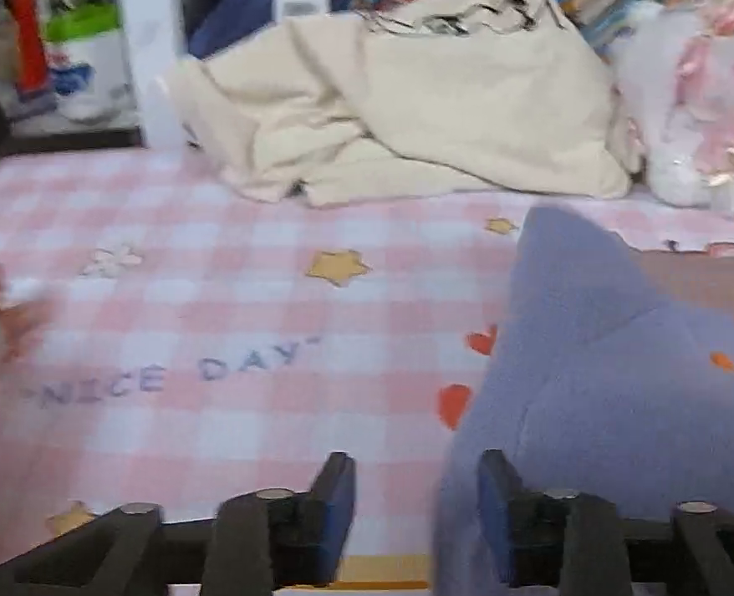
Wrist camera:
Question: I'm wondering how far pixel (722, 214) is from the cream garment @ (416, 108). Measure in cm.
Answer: 23.5 cm

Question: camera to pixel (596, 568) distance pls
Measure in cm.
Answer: 7.3 cm

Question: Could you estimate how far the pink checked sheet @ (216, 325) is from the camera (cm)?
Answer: 31.4 cm

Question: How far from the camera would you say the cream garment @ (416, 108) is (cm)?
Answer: 41.9 cm

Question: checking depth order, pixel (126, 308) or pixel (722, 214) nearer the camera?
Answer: Pixel (126, 308)

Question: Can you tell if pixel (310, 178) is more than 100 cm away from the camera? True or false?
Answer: False

